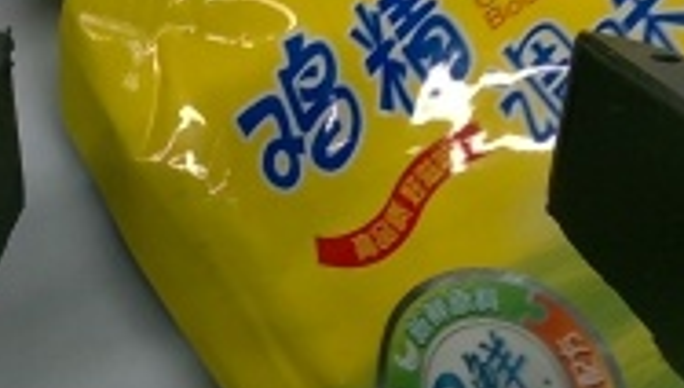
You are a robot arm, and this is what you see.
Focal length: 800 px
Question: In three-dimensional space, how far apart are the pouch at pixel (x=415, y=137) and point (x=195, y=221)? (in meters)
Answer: 0.040 meters

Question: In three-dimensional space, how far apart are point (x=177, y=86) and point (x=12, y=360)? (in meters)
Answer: 0.050 meters

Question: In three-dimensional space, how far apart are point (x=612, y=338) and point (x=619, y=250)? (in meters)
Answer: 0.039 meters

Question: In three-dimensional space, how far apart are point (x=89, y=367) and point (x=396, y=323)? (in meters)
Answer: 0.049 meters

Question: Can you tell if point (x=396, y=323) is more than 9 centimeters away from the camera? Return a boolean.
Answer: true

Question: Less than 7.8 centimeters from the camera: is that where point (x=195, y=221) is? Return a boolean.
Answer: false

